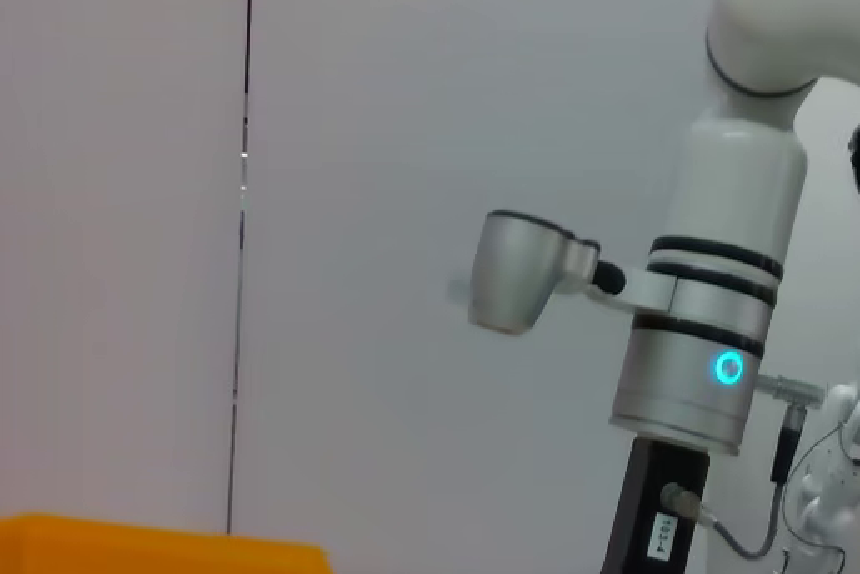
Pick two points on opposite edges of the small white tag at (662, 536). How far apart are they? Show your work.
Physical size ~ 2.4 cm
Opposite edges: (657, 559), (667, 514)
Size in the image = sqrt((667 - 657)**2 + (559 - 514)**2) = 46 px
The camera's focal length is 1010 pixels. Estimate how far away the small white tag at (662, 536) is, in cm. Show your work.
Distance = focal length * physical size / size in the image = 1010 * 2.4 / 46 = 52.7 cm
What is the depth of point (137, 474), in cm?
83.7
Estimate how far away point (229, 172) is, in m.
0.85
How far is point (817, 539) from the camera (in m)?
1.87
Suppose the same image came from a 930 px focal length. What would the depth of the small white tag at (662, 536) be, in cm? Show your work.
Distance = focal length * physical size / size in the image = 930 * 2.4 / 46 = 48.5 cm
